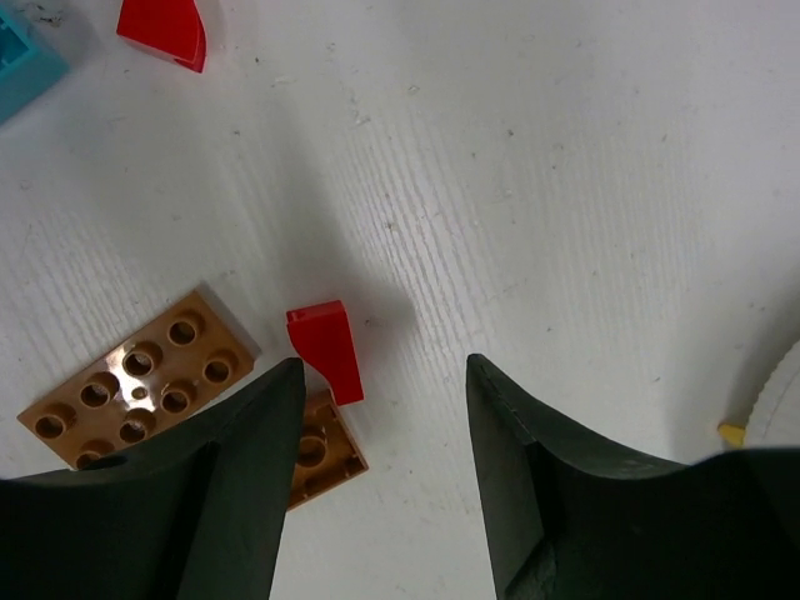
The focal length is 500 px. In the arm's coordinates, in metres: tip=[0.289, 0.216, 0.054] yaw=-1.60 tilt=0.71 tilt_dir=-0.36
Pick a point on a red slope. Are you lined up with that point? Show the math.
Red slope: pixel (328, 353)
Where the gripper would land if it went straight down: (367, 342)
Gap right in the image ≈ -0.016 m
Gap up in the image ≈ 0.002 m
Image right, in the arm's axes = (cos(yaw), sin(yaw)) = (cos(-1.60), sin(-1.60)) = (-0.029, -1.000)
Image up, in the arm's axes = (-sin(yaw), cos(yaw)) = (1.000, -0.029)
Move = gap right * image right + gap up * image up = -0.016 * (-0.029, -1.000) + 0.002 * (1.000, -0.029) = (0.002, 0.016) m
Target = tip + move = (0.289, 0.216) + (0.002, 0.016) = (0.291, 0.232) m
Distance to move = sqrt(0.002^2 + 0.016^2) = 0.016 m
Lined up (within 0.02 m)? 0.016 < 0.02, so yes
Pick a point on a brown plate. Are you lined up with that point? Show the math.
Brown plate: pixel (138, 375)
Where the gripper would land if it went straight down: (367, 342)
Gap right in the image ≈ -0.073 m
Gap up in the image ≈ -0.001 m
Image right, in the arm's axes = (cos(yaw), sin(yaw)) = (cos(-1.60), sin(-1.60)) = (-0.029, -1.000)
Image up, in the arm's axes = (-sin(yaw), cos(yaw)) = (1.000, -0.029)
Move = gap right * image right + gap up * image up = -0.073 * (-0.029, -1.000) + (-0.001) * (1.000, -0.029) = (0.001, 0.073) m
Target = tip + move = (0.289, 0.216) + (0.001, 0.073) = (0.290, 0.289) m
Distance to move = sqrt(0.001^2 + 0.073^2) = 0.073 m
Lined up (within 0.02 m)? 0.073 >= 0.02, so no
